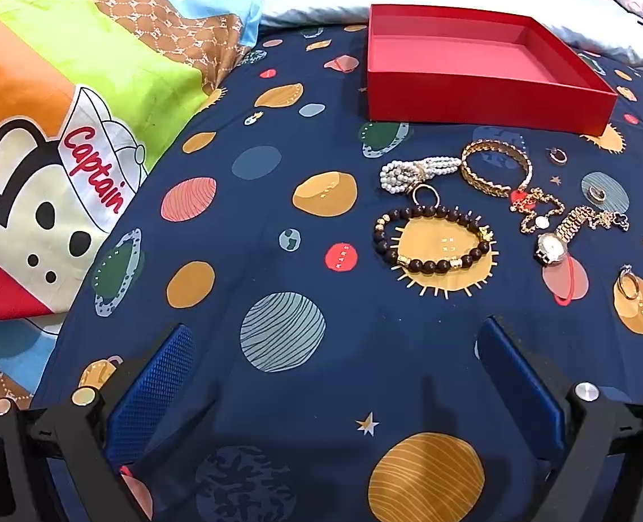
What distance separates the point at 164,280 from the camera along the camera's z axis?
8.35 inches

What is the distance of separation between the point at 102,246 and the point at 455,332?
259mm

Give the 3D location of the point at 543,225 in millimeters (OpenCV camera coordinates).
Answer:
(152, -21, 203)

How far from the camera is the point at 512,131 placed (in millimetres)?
256

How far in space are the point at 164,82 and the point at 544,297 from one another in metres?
0.371

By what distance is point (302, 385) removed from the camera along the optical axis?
168 millimetres

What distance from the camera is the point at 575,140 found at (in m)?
0.243

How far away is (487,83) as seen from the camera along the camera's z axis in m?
0.228

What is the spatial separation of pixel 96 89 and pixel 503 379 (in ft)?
1.069

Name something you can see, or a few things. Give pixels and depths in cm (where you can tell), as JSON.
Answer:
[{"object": "ring", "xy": [629, 284]}, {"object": "planet-print bedsheet", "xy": [275, 417], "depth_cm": 16.0}, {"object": "gold chain necklace", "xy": [598, 220]}]

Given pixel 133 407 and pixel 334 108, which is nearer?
pixel 133 407

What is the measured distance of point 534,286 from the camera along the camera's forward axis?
0.181 m

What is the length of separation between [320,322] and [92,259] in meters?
0.191

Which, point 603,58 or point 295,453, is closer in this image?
point 295,453

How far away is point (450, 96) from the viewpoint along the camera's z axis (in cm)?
24.6

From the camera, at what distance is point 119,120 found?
24.3 cm

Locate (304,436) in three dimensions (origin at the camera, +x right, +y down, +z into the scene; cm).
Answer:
(-0.8, 8.6, 15.4)

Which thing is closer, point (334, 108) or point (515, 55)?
point (334, 108)
